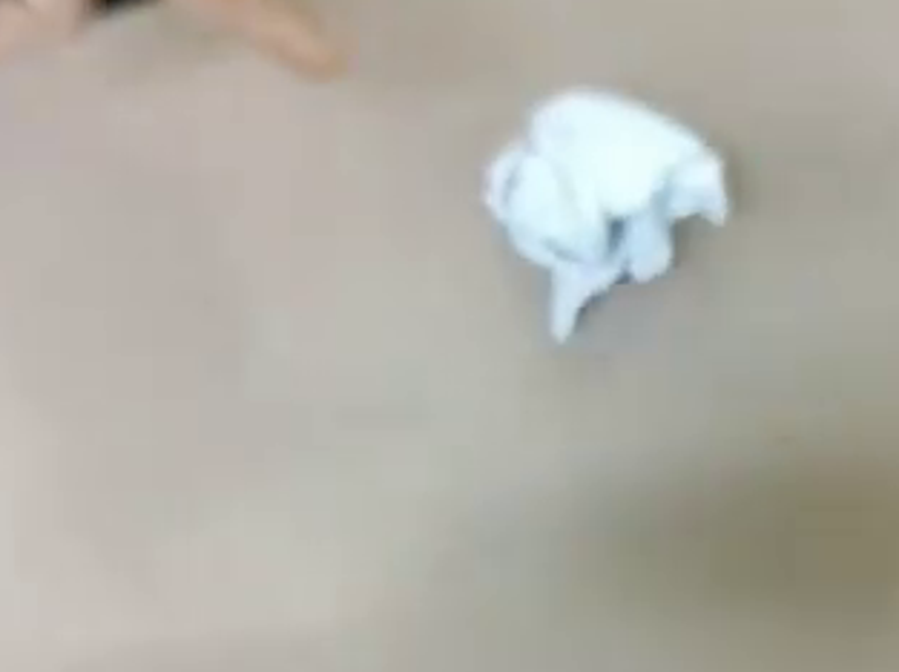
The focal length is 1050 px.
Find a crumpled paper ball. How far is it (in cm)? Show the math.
Position in the image: (607, 199)
Edges: (513, 245), (691, 129)
Apparent size = √((691 − 513)² + (245 − 129)²) = 212 px
True size ≈ 5.7 cm
Depth = focal length × true size / apparent size = 1050 × 5.7 / 212 = 28.2 cm
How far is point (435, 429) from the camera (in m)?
0.30
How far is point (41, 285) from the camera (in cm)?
31.4
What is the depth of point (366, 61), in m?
0.30
